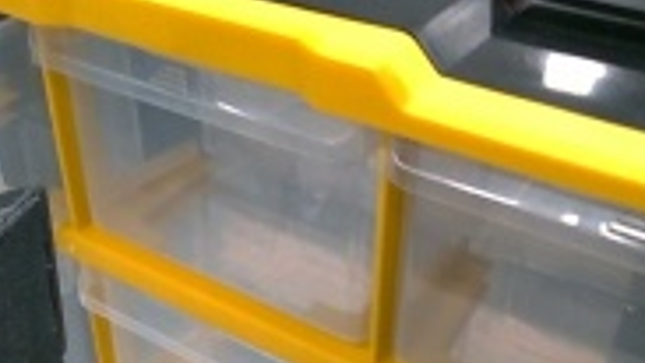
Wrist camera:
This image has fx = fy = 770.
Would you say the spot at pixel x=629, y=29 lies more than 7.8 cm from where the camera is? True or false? true
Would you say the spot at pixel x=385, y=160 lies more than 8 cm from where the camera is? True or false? true
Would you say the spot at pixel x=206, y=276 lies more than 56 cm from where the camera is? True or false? false
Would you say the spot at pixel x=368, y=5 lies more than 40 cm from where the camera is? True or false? false
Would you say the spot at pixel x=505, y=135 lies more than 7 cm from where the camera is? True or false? true
